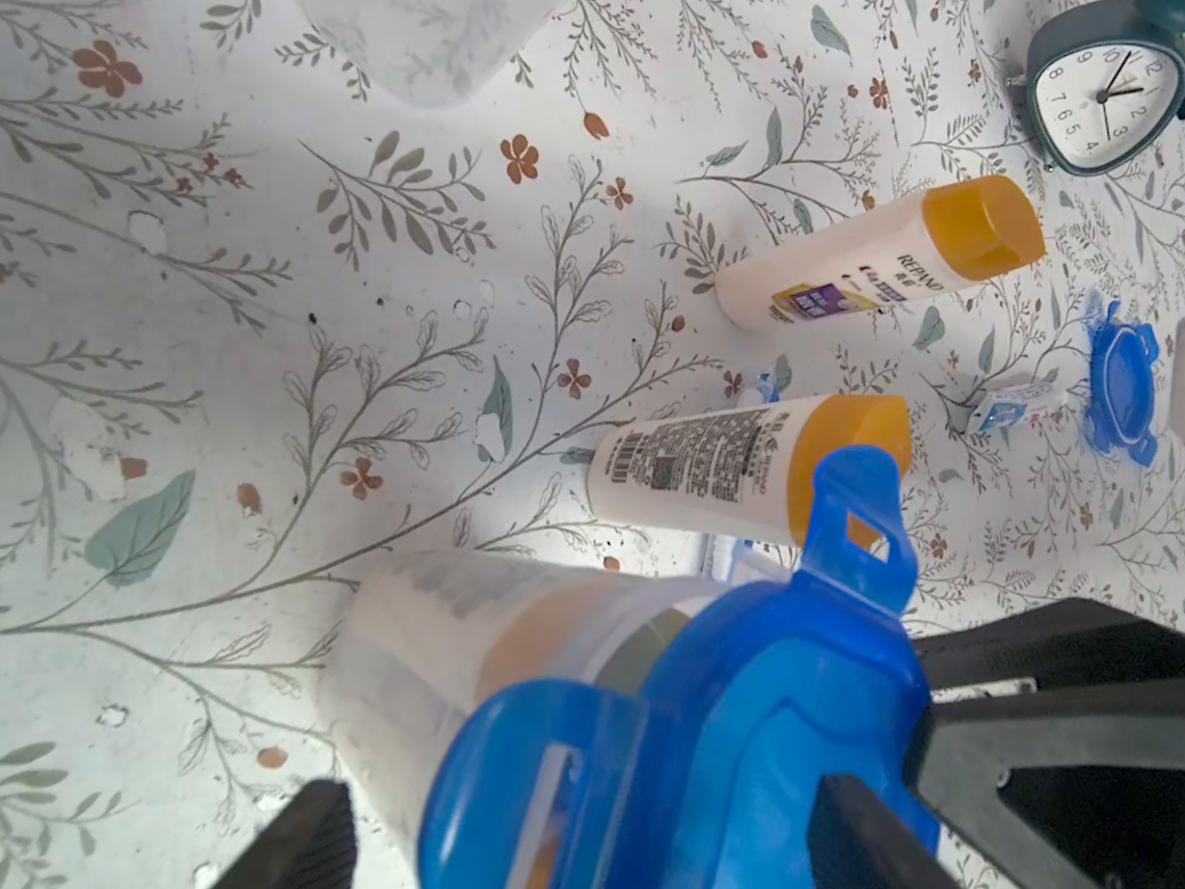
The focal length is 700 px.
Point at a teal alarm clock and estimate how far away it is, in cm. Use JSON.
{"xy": [1115, 73], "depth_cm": 42.6}
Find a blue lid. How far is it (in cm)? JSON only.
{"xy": [617, 882], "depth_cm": 9.5}
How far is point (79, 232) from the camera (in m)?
0.183
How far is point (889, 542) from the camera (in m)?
0.131
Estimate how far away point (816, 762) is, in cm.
11.3
